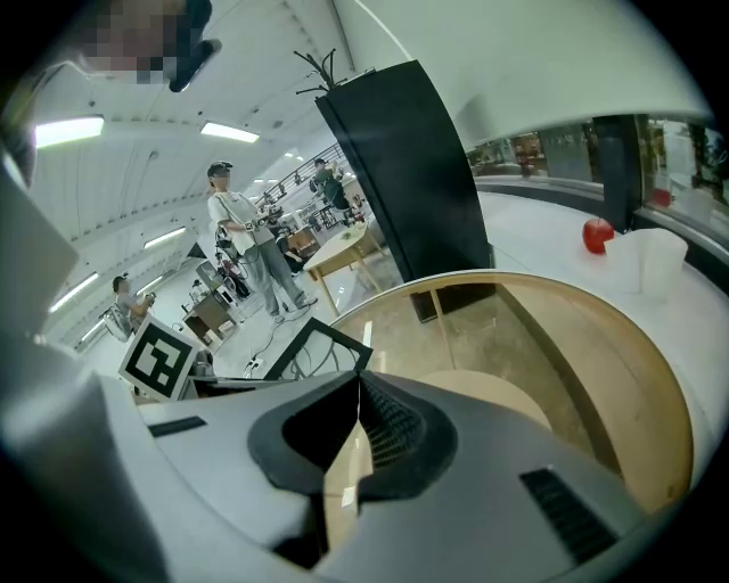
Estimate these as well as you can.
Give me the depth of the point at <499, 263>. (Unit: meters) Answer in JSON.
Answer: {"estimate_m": 0.623}
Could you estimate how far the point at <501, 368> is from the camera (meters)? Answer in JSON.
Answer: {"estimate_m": 0.508}
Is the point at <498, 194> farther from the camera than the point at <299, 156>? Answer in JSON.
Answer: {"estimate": false}
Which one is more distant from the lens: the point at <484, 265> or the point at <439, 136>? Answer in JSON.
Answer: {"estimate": "point at <484, 265>"}
